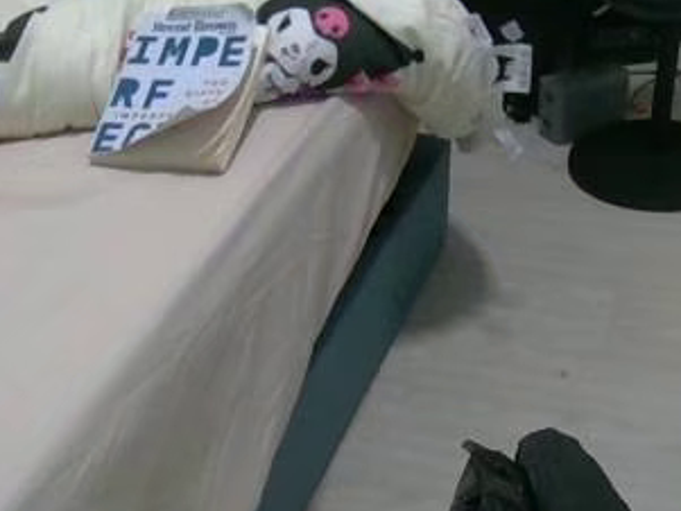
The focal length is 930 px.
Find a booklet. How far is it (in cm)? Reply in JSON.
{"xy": [182, 98], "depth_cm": 93.5}
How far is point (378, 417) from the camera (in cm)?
127.9
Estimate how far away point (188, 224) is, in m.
0.865
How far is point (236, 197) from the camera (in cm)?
89.3
